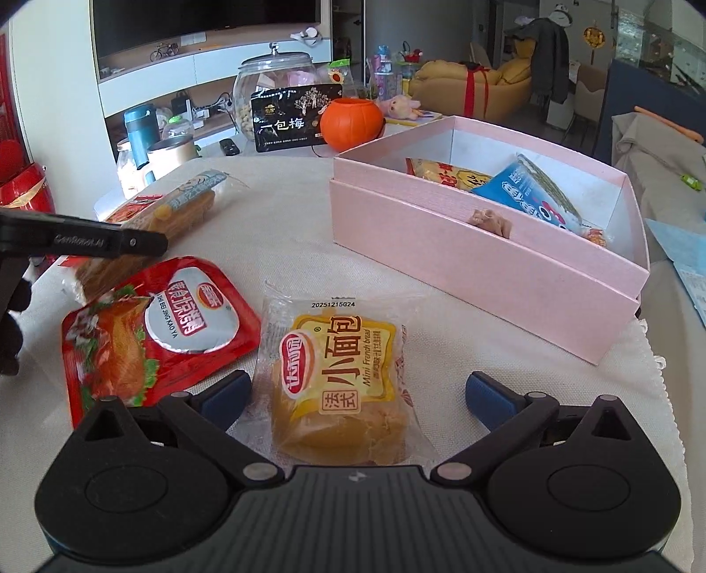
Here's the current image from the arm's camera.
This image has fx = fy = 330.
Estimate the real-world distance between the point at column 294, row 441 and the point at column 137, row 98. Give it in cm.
~196.3 cm.
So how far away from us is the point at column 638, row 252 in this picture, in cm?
~15.4 cm.
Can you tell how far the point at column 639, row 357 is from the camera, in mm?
~150 mm.
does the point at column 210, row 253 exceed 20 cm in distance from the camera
Yes.
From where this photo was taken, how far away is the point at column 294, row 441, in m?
~0.103 m.
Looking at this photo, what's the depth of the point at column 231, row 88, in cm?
~185.8 cm.
